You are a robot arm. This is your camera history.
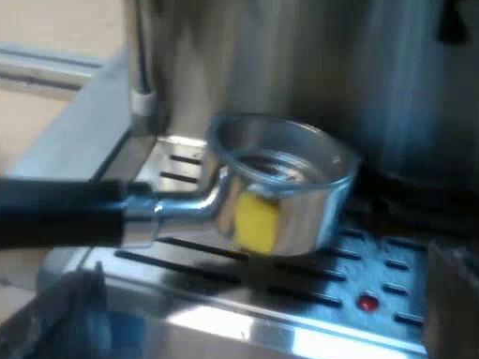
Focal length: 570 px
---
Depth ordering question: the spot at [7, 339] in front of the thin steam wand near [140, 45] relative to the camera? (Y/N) Y.
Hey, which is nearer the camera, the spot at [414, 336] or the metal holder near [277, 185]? metal holder near [277, 185]
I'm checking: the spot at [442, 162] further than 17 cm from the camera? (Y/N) Y.
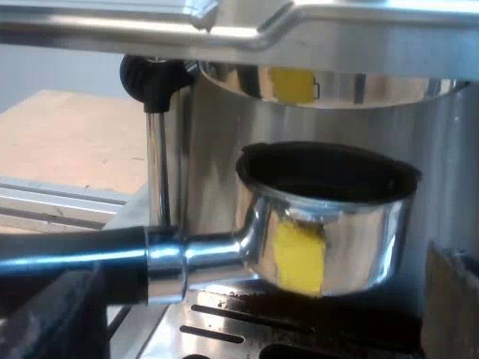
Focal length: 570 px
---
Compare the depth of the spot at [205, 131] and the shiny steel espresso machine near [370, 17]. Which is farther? spot at [205, 131]
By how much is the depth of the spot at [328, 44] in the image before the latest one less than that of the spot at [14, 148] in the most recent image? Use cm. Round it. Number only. 32
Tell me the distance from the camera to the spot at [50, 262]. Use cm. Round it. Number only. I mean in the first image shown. 29
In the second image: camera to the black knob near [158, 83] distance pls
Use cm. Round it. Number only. 26
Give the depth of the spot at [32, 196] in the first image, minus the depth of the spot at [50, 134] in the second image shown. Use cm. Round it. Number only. -44
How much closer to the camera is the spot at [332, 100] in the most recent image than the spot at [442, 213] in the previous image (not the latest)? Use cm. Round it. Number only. 15
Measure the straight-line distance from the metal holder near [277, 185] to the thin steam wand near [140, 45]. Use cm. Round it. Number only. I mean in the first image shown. 14
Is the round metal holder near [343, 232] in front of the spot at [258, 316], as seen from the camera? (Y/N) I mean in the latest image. Y.
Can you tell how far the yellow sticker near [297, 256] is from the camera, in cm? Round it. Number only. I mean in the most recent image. 18
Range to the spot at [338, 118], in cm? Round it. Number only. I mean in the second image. 26
